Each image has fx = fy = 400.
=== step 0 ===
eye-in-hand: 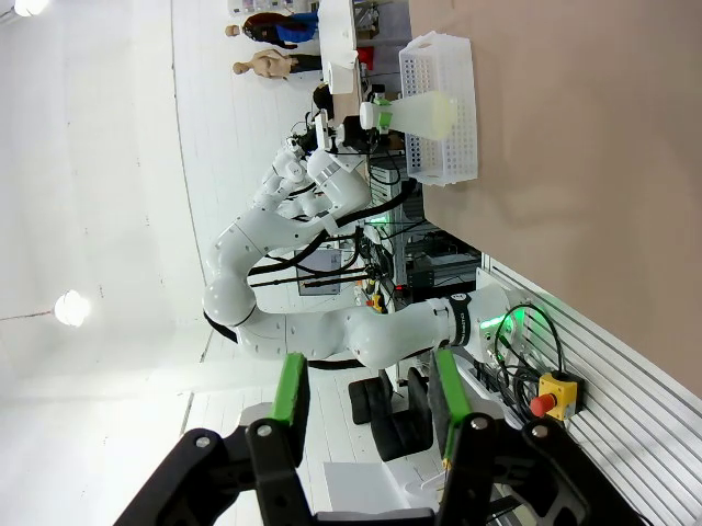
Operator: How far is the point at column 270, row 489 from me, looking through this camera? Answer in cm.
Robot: Around 8 cm
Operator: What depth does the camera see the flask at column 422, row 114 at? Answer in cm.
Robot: Around 69 cm
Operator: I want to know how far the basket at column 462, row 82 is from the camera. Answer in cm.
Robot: Around 64 cm
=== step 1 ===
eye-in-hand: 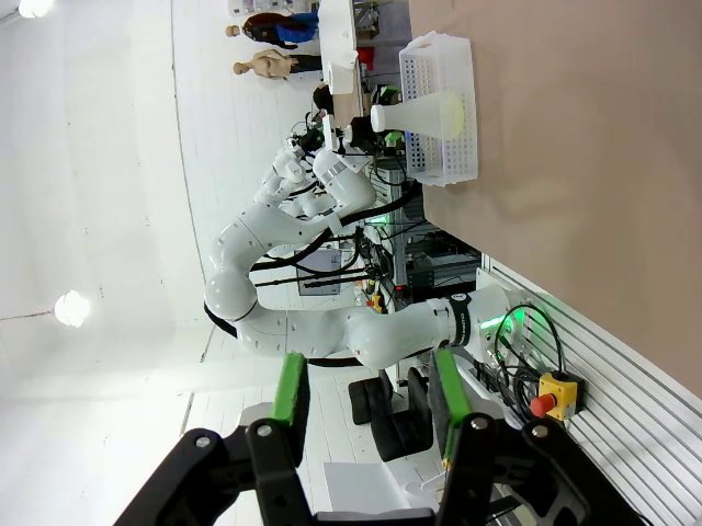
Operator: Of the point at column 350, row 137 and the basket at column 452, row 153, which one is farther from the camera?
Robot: The point at column 350, row 137
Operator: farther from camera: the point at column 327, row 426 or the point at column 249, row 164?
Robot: The point at column 249, row 164
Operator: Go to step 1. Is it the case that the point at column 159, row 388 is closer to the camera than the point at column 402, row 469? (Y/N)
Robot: N
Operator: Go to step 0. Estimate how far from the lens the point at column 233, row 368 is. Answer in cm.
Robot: Around 369 cm
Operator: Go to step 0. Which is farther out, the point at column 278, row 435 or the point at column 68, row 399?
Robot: The point at column 68, row 399
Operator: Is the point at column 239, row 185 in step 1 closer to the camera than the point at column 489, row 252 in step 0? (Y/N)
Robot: N
